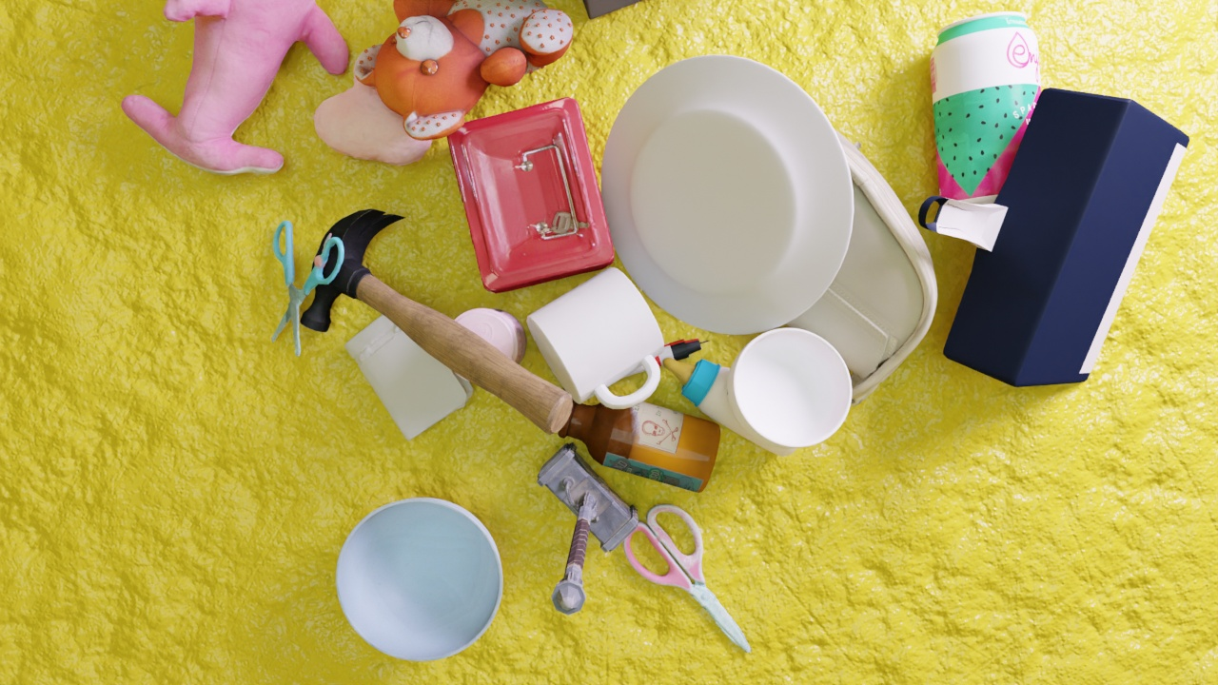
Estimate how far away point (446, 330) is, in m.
0.734
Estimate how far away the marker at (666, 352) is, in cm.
83.1
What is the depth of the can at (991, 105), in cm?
77.7
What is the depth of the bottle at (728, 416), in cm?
81.5
